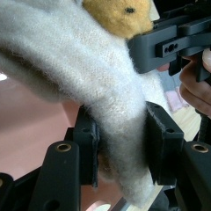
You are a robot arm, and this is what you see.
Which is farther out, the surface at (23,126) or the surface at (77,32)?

The surface at (23,126)

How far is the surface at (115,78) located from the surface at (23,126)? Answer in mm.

Approximately 157 millimetres

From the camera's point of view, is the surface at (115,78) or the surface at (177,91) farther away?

The surface at (177,91)

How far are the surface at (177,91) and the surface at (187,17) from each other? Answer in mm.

Approximately 401 millimetres

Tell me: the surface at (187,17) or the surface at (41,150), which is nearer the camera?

The surface at (187,17)

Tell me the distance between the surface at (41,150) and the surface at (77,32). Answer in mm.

Approximately 161 millimetres

